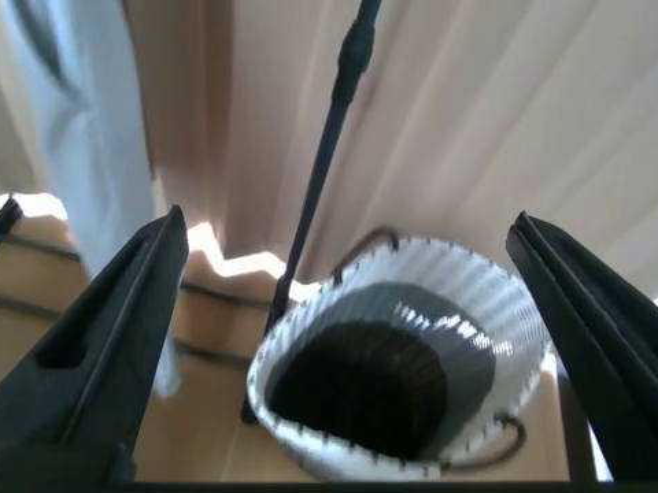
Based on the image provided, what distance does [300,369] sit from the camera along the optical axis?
3.282ft

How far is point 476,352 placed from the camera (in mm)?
899

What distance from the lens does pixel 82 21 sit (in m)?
0.286

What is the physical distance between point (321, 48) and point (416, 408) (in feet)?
2.563

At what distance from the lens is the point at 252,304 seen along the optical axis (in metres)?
1.129

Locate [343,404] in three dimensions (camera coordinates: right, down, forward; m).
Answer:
(0.034, 0.356, 0.991)

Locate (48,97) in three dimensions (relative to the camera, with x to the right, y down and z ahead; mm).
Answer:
(-206, -109, 319)

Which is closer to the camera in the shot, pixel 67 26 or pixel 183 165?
pixel 67 26

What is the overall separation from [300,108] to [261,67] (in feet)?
0.332

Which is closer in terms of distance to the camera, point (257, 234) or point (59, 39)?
point (59, 39)

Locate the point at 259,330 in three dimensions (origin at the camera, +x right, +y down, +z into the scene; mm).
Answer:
(-171, 212, 1105)

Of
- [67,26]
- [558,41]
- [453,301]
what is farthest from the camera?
[453,301]

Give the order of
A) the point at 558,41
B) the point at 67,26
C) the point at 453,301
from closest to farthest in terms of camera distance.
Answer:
the point at 67,26 → the point at 558,41 → the point at 453,301

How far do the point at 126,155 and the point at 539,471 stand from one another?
117.1 cm

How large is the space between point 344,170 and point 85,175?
54.8 centimetres

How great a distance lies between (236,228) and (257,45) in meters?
0.496

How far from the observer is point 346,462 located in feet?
2.003

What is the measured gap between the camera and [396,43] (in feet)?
2.115

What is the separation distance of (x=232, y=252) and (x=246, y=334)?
22.6cm

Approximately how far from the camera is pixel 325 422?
37.65 inches

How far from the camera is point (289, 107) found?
792 millimetres

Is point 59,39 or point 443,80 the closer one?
point 59,39

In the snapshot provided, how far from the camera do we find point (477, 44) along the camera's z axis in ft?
2.114
